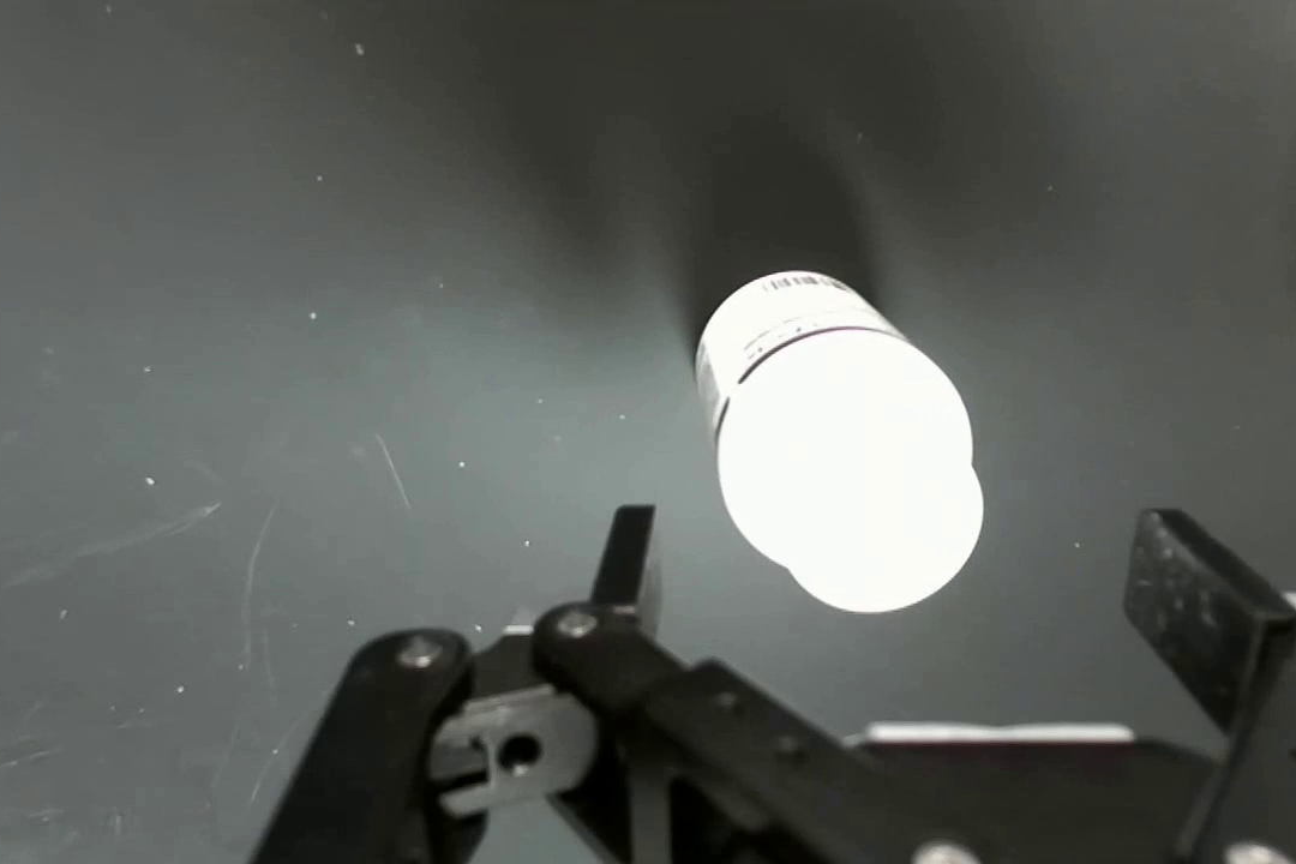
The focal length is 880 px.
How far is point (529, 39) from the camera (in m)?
0.224
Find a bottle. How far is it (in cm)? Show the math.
Pixel: (834, 409)
Edge pixels: (718, 467), (966, 412)
Size in the image = √((966 - 718)² + (467 - 412)²) = 254 px
Actual size ≈ 5.3 cm
Distance = focal length · actual size / size in the image = 880 · 5.3 / 254 = 18.4 cm
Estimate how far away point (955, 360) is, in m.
0.269
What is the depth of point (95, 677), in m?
0.274
